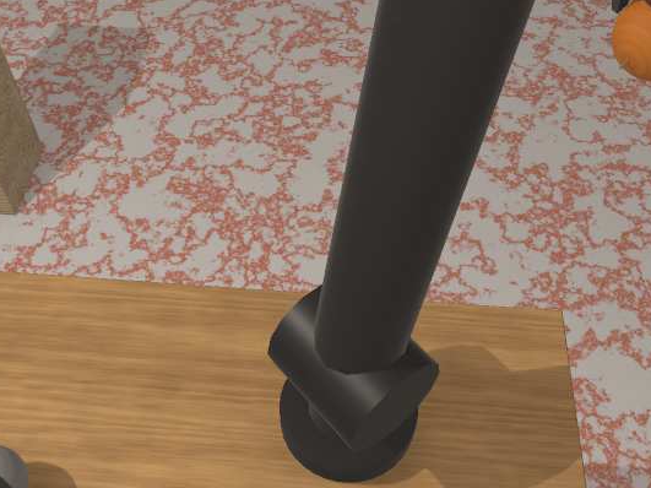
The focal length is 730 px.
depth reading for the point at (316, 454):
0.702 m
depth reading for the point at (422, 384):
0.648 m
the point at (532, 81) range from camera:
2.471 m
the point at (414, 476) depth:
0.726 m
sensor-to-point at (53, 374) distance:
0.789 m
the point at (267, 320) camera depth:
0.835 m
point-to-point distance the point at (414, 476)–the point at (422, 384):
0.133 m
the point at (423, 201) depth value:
0.463 m
